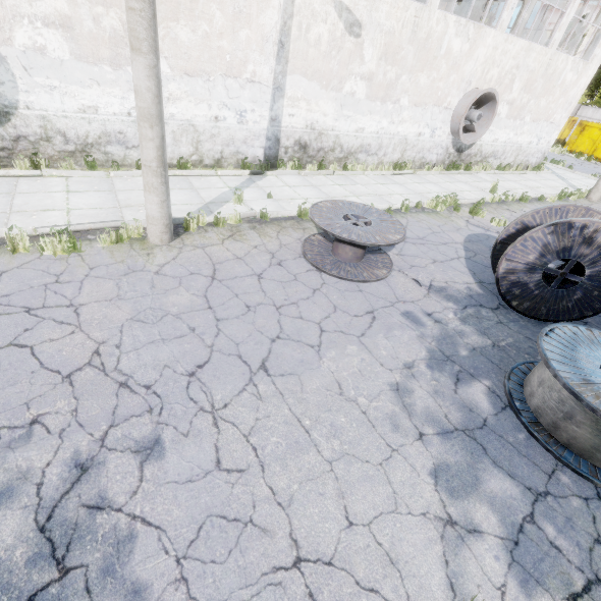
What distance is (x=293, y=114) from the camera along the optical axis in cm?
1077

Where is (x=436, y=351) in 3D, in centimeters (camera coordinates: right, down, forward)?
(219, 82, 536)

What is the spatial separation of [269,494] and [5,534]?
2187mm

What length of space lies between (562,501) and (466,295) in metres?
3.95

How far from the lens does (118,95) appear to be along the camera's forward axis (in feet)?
26.8

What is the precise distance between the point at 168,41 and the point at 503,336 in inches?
405

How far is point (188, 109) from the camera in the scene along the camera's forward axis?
9.15 metres

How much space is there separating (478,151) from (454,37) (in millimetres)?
6093

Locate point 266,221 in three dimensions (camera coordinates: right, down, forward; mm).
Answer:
(-862, -1987, 8071)

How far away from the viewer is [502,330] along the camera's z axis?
243 inches

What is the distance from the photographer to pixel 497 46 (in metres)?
13.2

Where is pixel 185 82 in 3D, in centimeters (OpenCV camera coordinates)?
(-317, -603, 872)

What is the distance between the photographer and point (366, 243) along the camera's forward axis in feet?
19.9

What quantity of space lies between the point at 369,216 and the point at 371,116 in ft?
24.3

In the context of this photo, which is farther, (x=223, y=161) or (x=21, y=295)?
(x=223, y=161)

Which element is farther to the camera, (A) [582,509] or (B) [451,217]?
(B) [451,217]

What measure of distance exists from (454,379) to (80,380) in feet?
16.5

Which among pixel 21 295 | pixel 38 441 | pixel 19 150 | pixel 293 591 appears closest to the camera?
pixel 293 591

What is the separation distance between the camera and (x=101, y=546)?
2.71m

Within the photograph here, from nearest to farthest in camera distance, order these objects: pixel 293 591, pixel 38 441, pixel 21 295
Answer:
pixel 293 591, pixel 38 441, pixel 21 295

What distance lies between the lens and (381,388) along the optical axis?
456cm

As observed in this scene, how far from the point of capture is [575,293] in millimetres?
6149

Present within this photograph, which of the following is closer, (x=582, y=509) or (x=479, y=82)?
(x=582, y=509)
